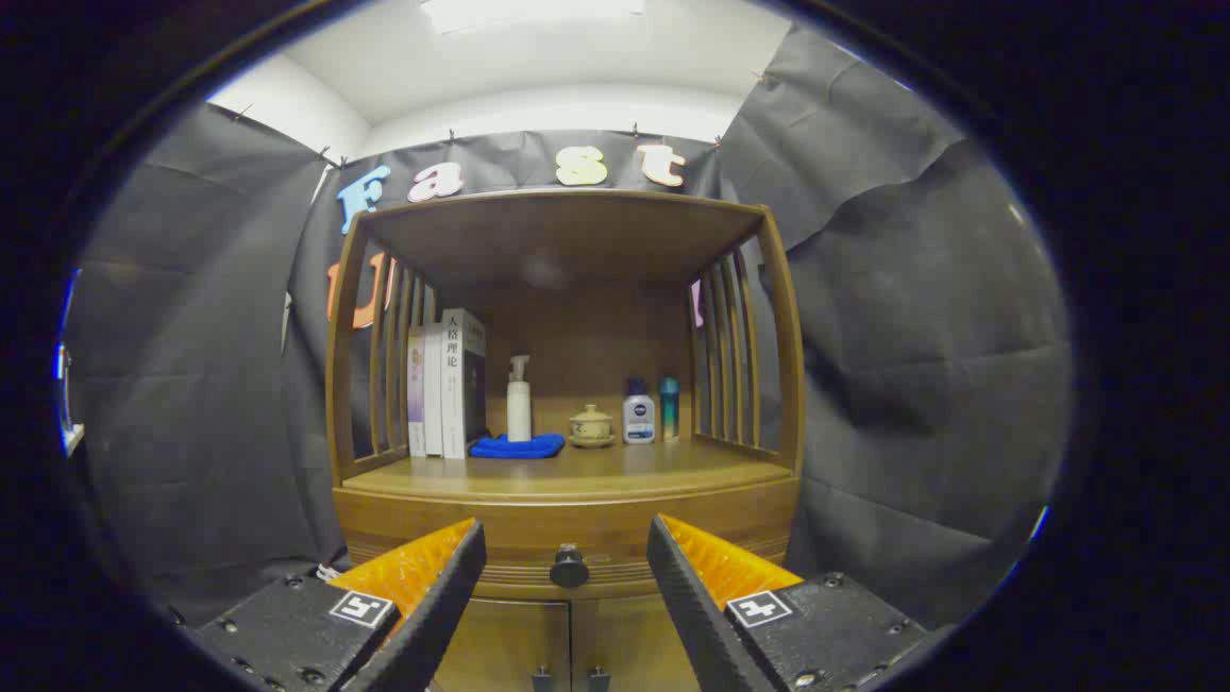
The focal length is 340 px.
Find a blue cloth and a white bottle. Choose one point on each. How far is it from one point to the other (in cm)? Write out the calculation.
Blue cloth: pixel (492, 448), depth ~ 52.5 cm
White bottle: pixel (516, 394), depth ~ 62.5 cm
Offset across the image ~ 9.7 cm
Depth offset = 62.5 - 52.5 = 10.0 cm
Straight-line distance = sqrt(offset across the image**2 + depth offset**2) = sqrt(9.7**2 + 10.0**2) = 13.9 cm
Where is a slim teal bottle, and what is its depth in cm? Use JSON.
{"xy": [668, 381], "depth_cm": 65.6}
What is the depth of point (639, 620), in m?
0.303
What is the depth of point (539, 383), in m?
0.680
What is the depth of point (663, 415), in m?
0.666
